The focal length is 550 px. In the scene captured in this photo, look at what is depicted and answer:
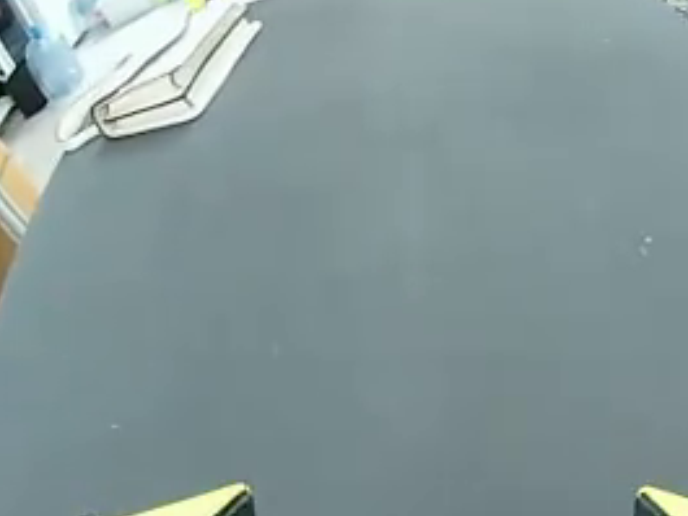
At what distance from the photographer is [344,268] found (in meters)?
0.341

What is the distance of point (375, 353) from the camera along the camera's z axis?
0.967 ft

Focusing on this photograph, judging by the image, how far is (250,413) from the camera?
29.5cm

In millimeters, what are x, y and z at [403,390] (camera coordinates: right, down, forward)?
(30, 68, 275)

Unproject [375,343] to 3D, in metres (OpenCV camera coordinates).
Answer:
(0.017, 0.047, 0.299)

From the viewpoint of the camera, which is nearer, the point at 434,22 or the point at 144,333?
the point at 144,333

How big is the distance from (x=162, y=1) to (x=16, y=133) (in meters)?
1.369

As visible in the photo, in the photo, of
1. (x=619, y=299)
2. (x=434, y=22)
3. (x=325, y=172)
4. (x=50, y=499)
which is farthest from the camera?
(x=434, y=22)

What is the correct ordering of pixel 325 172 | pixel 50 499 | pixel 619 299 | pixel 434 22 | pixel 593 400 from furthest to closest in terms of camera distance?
1. pixel 434 22
2. pixel 325 172
3. pixel 50 499
4. pixel 619 299
5. pixel 593 400

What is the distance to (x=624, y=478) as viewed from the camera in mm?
209

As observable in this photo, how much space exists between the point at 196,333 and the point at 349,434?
132mm

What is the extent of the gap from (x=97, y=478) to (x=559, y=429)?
0.273 metres

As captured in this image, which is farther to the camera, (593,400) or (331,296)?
(331,296)

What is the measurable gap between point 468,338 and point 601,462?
0.096 metres

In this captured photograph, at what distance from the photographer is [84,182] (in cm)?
53.3

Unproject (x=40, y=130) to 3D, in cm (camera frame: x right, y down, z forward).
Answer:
(-189.2, -80.2, 295.5)

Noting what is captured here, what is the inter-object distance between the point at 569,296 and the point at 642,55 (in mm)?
267

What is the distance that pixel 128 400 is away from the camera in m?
0.330

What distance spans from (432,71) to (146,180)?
275mm

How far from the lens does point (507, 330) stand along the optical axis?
27.8 cm

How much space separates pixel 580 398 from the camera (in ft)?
0.791

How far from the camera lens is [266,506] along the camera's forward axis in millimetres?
257
